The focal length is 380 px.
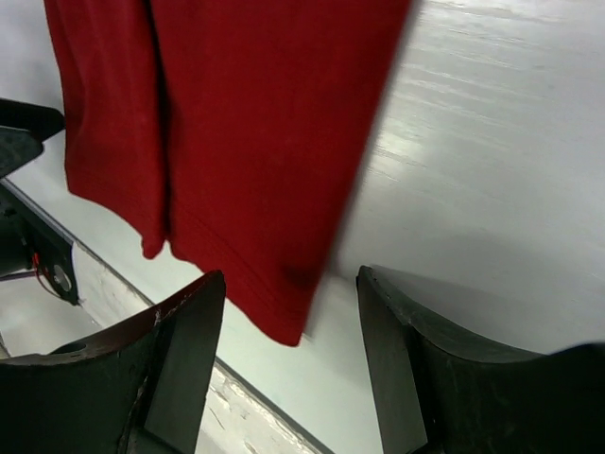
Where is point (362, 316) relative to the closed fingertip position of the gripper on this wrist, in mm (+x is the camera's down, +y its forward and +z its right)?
(14, -6, 27)

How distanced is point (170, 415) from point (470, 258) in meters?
0.10

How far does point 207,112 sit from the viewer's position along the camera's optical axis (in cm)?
16.8

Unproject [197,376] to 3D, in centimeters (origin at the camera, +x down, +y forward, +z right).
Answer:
(4.4, 11.0, -3.2)

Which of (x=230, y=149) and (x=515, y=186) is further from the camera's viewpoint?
(x=230, y=149)

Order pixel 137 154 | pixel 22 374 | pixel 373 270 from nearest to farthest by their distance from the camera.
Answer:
pixel 22 374 < pixel 373 270 < pixel 137 154

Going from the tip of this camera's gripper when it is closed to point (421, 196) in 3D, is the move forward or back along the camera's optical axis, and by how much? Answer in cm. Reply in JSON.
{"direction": "back", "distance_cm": 2.4}

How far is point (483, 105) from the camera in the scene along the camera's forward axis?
10.5 centimetres

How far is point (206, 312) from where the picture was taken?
120mm

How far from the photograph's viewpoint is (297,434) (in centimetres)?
22.0

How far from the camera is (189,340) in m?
0.10

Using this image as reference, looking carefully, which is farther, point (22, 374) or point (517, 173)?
point (517, 173)

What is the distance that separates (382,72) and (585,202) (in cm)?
6.8

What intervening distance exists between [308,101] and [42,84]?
0.768 ft

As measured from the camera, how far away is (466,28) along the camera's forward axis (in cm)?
10.1

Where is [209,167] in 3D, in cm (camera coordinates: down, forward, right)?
(-3.0, 17.9, -4.5)

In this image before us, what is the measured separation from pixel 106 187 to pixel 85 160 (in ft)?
0.08

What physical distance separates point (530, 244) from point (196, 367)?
10.6 centimetres

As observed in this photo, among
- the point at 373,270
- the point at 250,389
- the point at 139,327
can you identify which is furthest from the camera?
the point at 250,389

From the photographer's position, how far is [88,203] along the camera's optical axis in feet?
0.93

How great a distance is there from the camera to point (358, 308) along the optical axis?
15.8 centimetres

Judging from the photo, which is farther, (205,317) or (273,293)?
(273,293)

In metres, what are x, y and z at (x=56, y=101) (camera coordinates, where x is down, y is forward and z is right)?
(-0.090, 0.259, -0.174)

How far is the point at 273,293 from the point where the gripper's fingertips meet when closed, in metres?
0.04

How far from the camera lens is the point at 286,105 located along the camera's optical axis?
0.14 meters

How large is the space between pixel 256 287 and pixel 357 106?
10.2cm

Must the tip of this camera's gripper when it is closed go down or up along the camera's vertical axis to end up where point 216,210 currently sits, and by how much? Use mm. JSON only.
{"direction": "up", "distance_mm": 29}
